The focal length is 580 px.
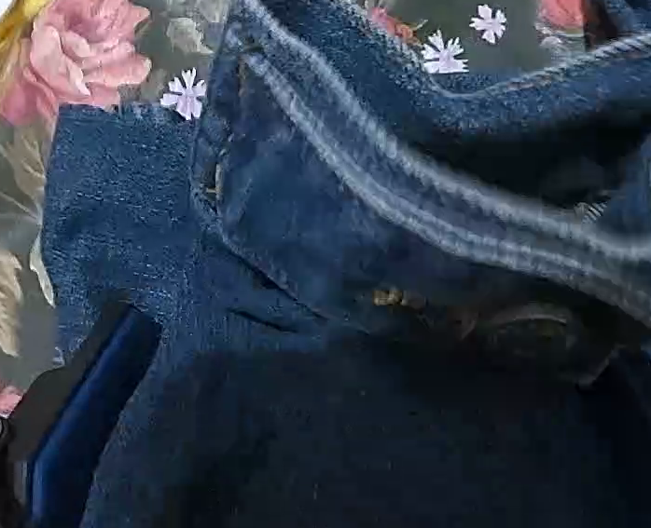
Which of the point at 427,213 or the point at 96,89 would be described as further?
the point at 96,89

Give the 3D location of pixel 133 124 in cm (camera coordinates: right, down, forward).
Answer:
(-4.1, -2.8, 11.4)

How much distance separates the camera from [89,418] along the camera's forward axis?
0.086 m

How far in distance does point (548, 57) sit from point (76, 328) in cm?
14.4

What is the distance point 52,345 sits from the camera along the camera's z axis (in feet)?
0.410

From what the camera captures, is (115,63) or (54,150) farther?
(115,63)

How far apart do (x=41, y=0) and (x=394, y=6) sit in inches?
7.22

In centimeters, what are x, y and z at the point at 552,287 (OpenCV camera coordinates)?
(3.1, 0.4, 7.5)

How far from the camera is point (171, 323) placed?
0.361ft

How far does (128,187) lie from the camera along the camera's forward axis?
0.366 feet

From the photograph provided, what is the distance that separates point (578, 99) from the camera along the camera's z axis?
0.260 ft

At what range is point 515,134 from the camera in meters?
0.082

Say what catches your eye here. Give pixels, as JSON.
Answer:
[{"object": "thick hem band", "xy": [405, 157]}]

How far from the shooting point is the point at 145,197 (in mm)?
111

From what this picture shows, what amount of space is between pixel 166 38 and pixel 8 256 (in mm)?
76

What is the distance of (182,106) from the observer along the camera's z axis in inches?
5.96

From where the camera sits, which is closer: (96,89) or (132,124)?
(132,124)
